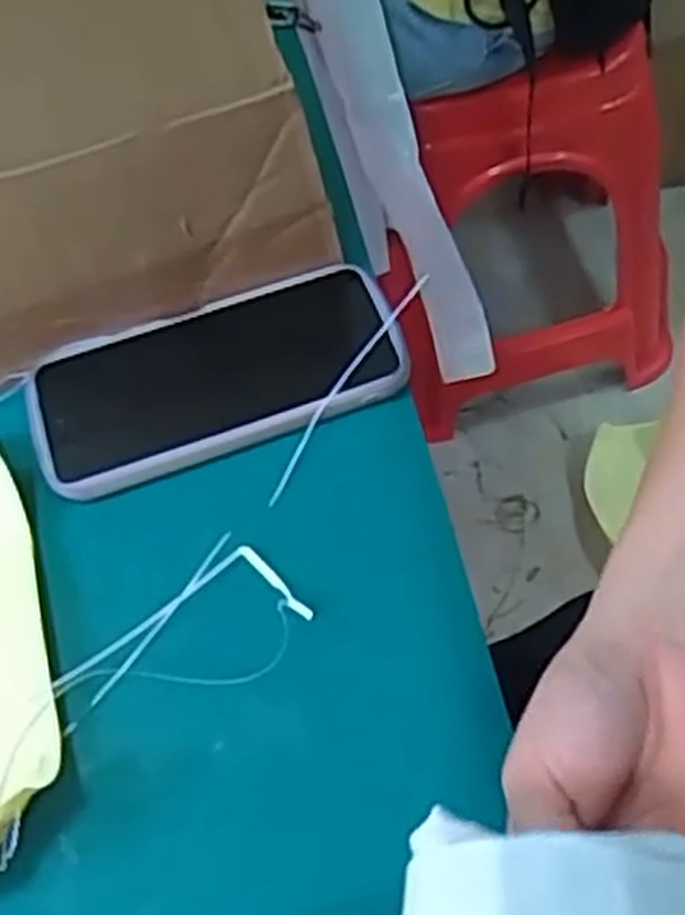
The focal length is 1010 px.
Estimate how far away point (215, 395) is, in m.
0.48
